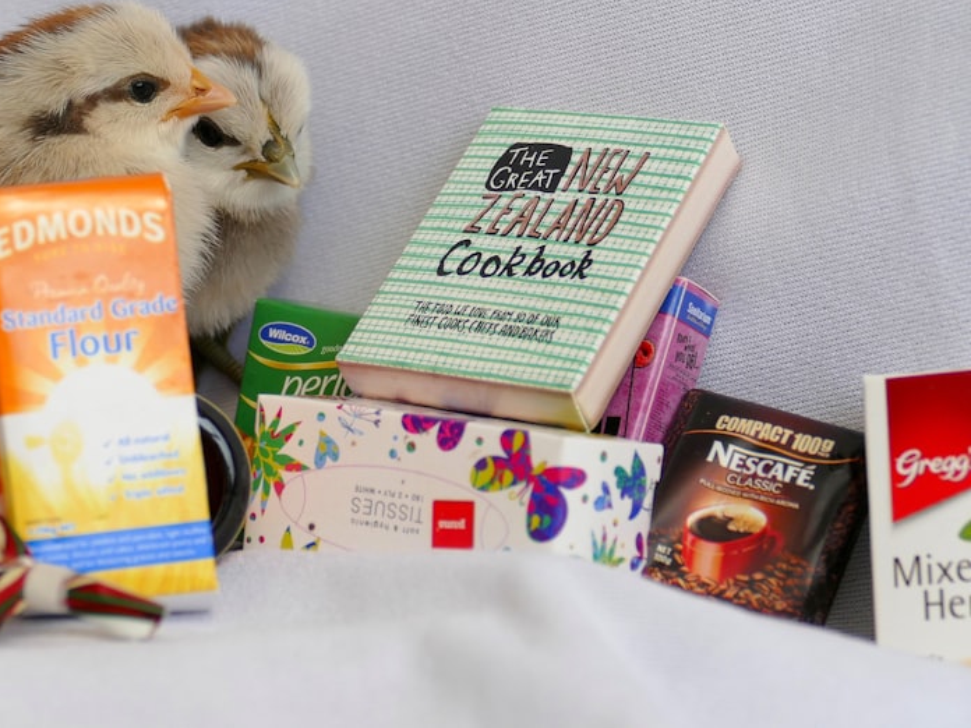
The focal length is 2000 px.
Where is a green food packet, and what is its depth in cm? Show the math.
Pixel: (290, 356)
Edges: (235, 426), (329, 311)
Size in the image = √((329 − 235)² + (426 − 311)²) = 149 px
Physical size ≈ 2.3 cm
Distance from the camera = focal length × physical size / size in the image = 2000 × 2.3 / 149 = 30.9 cm
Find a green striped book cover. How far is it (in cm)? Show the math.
Pixel: (542, 264)
Edges: (380, 398), (720, 124)
Size in the image = √((720 − 380)² + (398 − 124)²) = 437 px
Physical size ≈ 6.1 cm
Distance from the camera = focal length × physical size / size in the image = 2000 × 6.1 / 437 = 27.9 cm
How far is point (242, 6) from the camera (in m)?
0.33
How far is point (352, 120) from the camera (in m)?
0.33
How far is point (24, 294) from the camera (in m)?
0.24
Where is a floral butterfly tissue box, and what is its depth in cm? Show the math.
Pixel: (445, 483)
Edges: (253, 466), (650, 499)
Size in the image = √((650 − 253)² + (499 − 466)²) = 398 px
Physical size ≈ 5.2 cm
Distance from the camera = focal length × physical size / size in the image = 2000 × 5.2 / 398 = 26.1 cm
